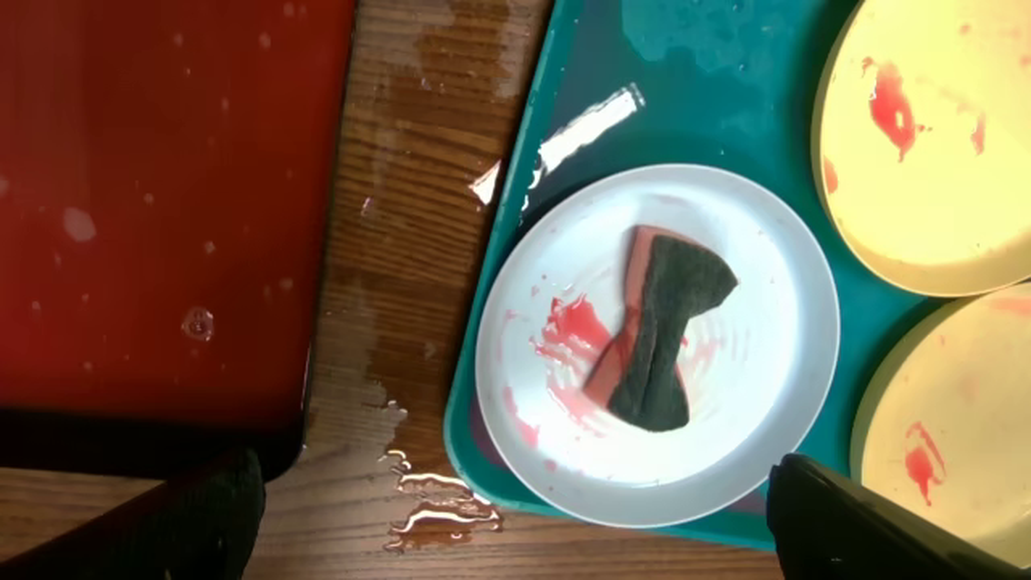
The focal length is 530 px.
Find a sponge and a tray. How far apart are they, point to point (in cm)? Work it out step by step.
Sponge: pixel (682, 281), depth ≈ 24.7 cm
Tray: pixel (674, 81), depth ≈ 25.0 cm
Gap across the image ≈ 9.6 cm
Depth gap = 25.0 - 24.7 = 0.3 cm
Total distance = √(gap across the image² + depth gap²) = √(9.6² + 0.3²) = 9.6 cm
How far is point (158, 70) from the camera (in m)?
0.22
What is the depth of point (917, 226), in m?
0.28
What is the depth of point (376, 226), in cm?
24.6
